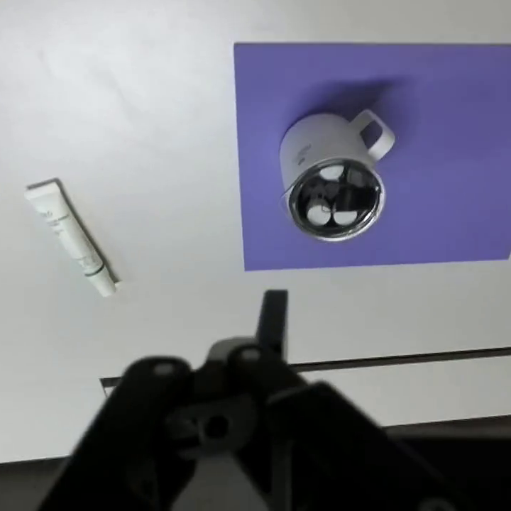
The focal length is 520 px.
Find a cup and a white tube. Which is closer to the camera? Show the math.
Cup: pixel (315, 143), depth: about 45.1 cm
White tube: pixel (69, 233), depth: about 53.4 cm
Depths: 45.1 < 53.4
Closer to the camera: cup
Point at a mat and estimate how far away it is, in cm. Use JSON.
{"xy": [463, 156], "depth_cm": 55.4}
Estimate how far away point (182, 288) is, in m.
0.62
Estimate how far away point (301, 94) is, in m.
0.49
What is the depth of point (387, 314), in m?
0.69
